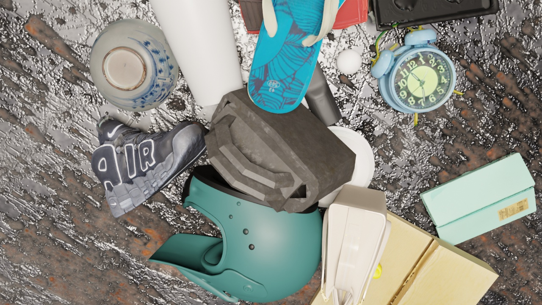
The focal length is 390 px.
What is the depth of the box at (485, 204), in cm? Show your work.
Edges: (432, 220), (532, 178)
Actual size ≈ 20.1 cm
Size in pixels = √((532 − 432)² + (220 − 178)²) = 108 px
Depth = focal length × actual size / size in pixels = 390 × 20.1 / 108 = 72.6 cm
